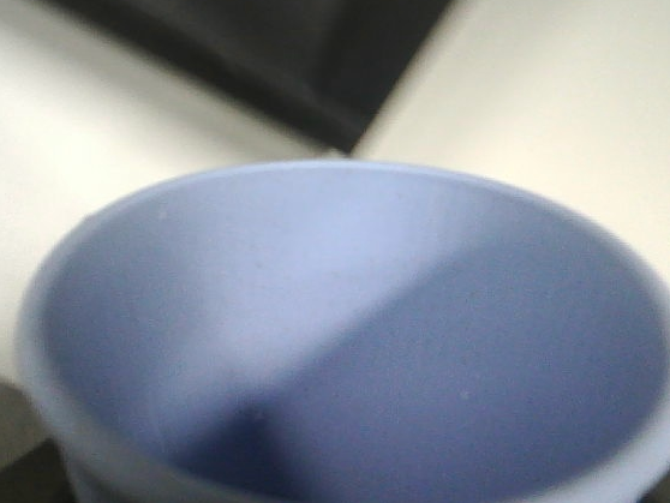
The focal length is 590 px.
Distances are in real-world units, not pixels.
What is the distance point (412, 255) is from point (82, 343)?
0.222ft

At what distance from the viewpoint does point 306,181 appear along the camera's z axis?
12.1 cm

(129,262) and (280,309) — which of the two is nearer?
(129,262)

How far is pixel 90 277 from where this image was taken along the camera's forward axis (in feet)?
0.298

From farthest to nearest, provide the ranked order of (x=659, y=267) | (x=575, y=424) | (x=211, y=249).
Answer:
(x=659, y=267)
(x=211, y=249)
(x=575, y=424)

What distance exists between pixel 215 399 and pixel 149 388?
20 mm

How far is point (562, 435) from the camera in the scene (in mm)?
97

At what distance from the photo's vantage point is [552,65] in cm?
31.5

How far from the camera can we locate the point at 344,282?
13.0 centimetres

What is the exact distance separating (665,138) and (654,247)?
7.0cm

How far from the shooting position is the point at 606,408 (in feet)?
0.284

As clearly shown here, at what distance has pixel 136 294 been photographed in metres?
0.102

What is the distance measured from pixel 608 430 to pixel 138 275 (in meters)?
0.078

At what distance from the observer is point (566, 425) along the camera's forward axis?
0.096 meters

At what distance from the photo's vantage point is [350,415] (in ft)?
0.453

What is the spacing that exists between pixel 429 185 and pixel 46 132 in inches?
12.81

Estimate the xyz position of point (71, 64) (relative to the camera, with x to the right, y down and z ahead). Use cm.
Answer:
(-15.5, -11.0, 34.9)

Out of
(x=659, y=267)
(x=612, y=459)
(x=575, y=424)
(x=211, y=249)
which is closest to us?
(x=612, y=459)

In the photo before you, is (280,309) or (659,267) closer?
(280,309)

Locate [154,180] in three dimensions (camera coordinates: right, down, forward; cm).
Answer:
(-11.5, -4.5, 37.8)

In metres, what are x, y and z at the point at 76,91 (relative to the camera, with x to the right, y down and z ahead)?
(-0.155, -0.096, 0.356)

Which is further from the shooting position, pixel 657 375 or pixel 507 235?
pixel 507 235

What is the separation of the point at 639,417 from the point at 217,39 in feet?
0.790
